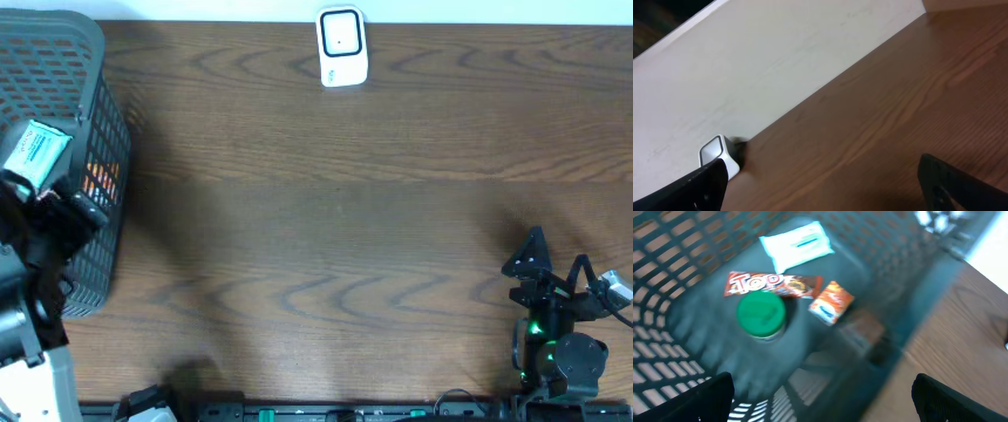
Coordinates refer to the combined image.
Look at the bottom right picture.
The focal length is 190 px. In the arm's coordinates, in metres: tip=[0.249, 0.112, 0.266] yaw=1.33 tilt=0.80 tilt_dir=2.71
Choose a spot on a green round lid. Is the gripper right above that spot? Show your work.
Green round lid: pixel (761, 315)
Where the gripper would land: (793, 381)
Gap right in the picture ≈ -0.053 m
Gap up in the picture ≈ 0.088 m
Picture right, in the arm's axes = (cos(yaw), sin(yaw)) = (cos(1.33), sin(1.33)) = (0.238, 0.971)
Picture up, in the arm's axes = (-sin(yaw), cos(yaw)) = (-0.971, 0.238)
Move = gap right * picture right + gap up * picture up = -0.053 * (0.238, 0.971) + 0.088 * (-0.971, 0.238) = (-0.098, -0.031) m
Goal = tip + move = (0.249, 0.112) + (-0.098, -0.031) = (0.151, 0.081) m
Length of the move = sqrt((-0.098)^2 + (-0.031)^2) = 0.103 m
Lined up (within 0.02 m)? 0.103 >= 0.02, so no
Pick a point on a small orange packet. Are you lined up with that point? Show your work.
Small orange packet: pixel (832, 302)
Where the gripper would land: (793, 381)
Gap right in the picture ≈ 0.062 m
Gap up in the picture ≈ 0.138 m
Picture right, in the arm's axes = (cos(yaw), sin(yaw)) = (cos(1.33), sin(1.33)) = (0.238, 0.971)
Picture up, in the arm's axes = (-sin(yaw), cos(yaw)) = (-0.971, 0.238)
Move = gap right * picture right + gap up * picture up = 0.062 * (0.238, 0.971) + 0.138 * (-0.971, 0.238) = (-0.119, 0.093) m
Goal = tip + move = (0.249, 0.112) + (-0.119, 0.093) = (0.130, 0.205) m
Length of the move = sqrt((-0.119)^2 + 0.093^2) = 0.151 m
Lined up (within 0.02 m)? 0.151 >= 0.02, so no
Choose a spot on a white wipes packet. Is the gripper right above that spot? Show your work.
White wipes packet: pixel (797, 245)
Where the gripper would land: (793, 381)
Gap right in the picture ≈ -0.007 m (as if seen from straight overhead; perspective puts the point's pixel right of the landing spot)
Gap up in the picture ≈ 0.260 m
Picture right, in the arm's axes = (cos(yaw), sin(yaw)) = (cos(1.33), sin(1.33)) = (0.238, 0.971)
Picture up, in the arm's axes = (-sin(yaw), cos(yaw)) = (-0.971, 0.238)
Move = gap right * picture right + gap up * picture up = -0.007 * (0.238, 0.971) + 0.260 * (-0.971, 0.238) = (-0.254, 0.055) m
Goal = tip + move = (0.249, 0.112) + (-0.254, 0.055) = (-0.005, 0.167) m
Length of the move = sqrt((-0.254)^2 + 0.055^2) = 0.260 m
Lined up (within 0.02 m)? 0.260 >= 0.02, so no
